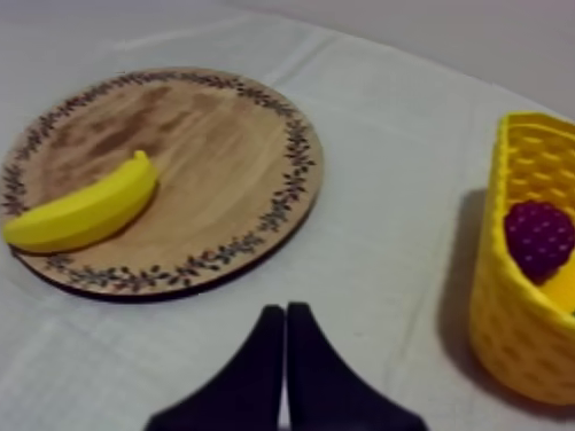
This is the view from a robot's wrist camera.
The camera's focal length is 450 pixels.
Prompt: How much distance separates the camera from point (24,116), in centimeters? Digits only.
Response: 43.7

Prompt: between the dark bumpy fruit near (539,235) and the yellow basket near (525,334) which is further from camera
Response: dark bumpy fruit

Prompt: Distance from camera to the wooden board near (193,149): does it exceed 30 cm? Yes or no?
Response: yes

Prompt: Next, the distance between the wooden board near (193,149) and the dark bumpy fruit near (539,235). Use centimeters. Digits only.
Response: 31.1

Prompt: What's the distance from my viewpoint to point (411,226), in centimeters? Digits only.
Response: 36.9

